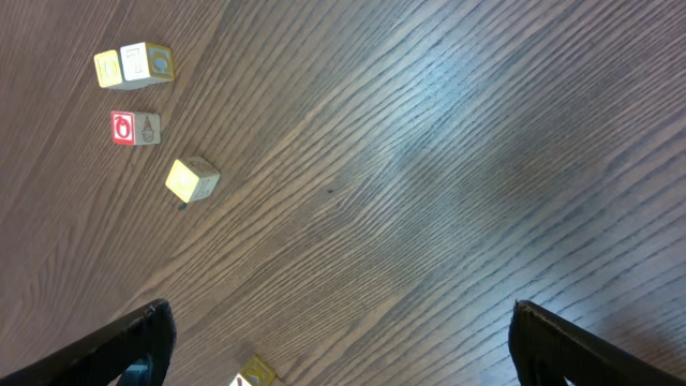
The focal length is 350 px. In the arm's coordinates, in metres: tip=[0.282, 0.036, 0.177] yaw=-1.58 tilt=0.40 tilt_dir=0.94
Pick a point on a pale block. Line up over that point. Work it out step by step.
Pale block: pixel (146, 57)
Where the gripper would land: (420, 190)
Offset right in the picture ≈ -0.239 m
Offset up in the picture ≈ 0.107 m
Picture right, in the arm's axes = (cos(yaw), sin(yaw)) = (cos(-1.58), sin(-1.58)) = (-0.009, -1.000)
Picture up, in the arm's axes = (-sin(yaw), cos(yaw)) = (1.000, -0.009)
Move = offset right * picture right + offset up * picture up = -0.239 * (-0.009, -1.000) + 0.107 * (1.000, -0.009) = (0.109, 0.238) m
Goal = tip + move = (0.282, 0.036) + (0.109, 0.238) = (0.391, 0.274) m
Length of the move = sqrt(0.109^2 + 0.238^2) = 0.262 m
Already lined up (within 0.02 m)? 0.262 >= 0.02, so no
